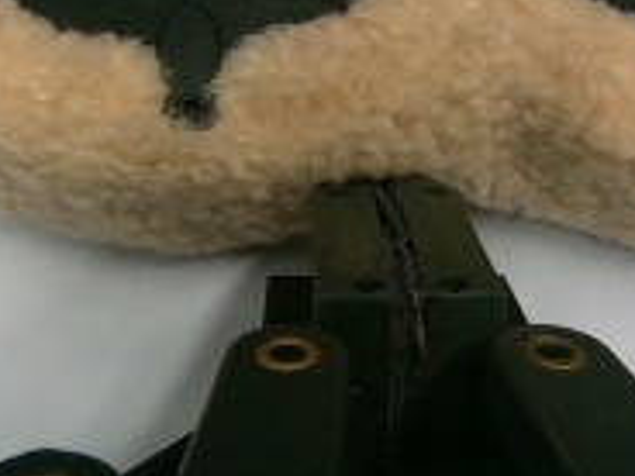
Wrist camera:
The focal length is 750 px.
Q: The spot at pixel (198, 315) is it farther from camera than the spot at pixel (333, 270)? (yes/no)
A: Yes
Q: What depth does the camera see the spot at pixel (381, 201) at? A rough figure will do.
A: Roughly 88 mm
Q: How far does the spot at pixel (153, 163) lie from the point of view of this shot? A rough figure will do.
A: Roughly 93 mm
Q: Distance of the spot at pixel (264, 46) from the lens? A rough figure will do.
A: Roughly 87 mm
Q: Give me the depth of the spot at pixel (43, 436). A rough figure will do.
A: Roughly 105 mm
